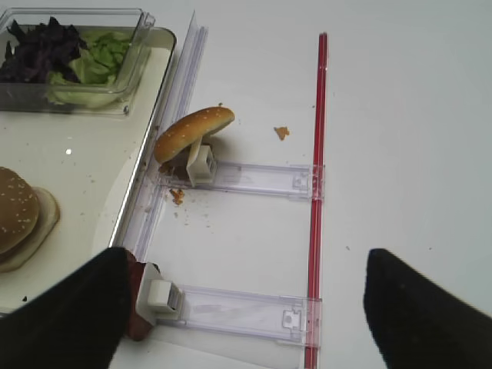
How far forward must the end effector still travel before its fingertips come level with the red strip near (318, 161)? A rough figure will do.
About 11 inches.
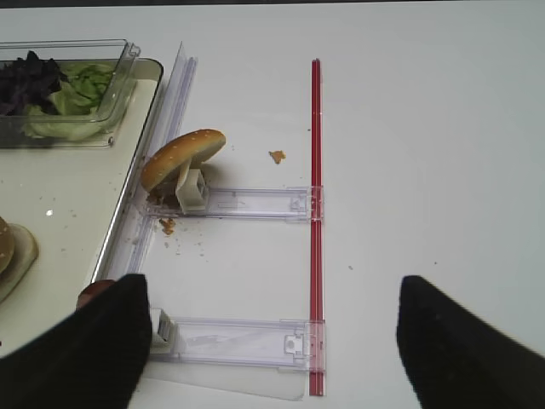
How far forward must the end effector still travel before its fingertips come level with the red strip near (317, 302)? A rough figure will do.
About 8 inches.
